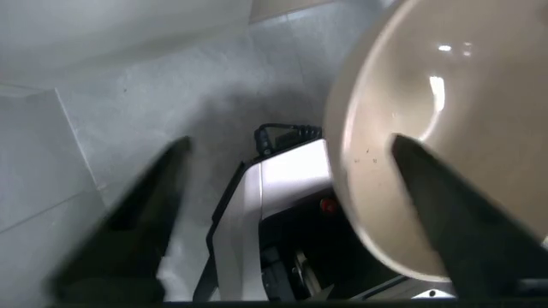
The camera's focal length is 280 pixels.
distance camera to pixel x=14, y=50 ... 30 centimetres
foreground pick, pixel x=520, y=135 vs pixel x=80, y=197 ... pixel x=520, y=135
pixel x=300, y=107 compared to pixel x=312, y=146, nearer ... pixel x=312, y=146
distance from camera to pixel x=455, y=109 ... 16 centimetres
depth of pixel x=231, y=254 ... 49 centimetres
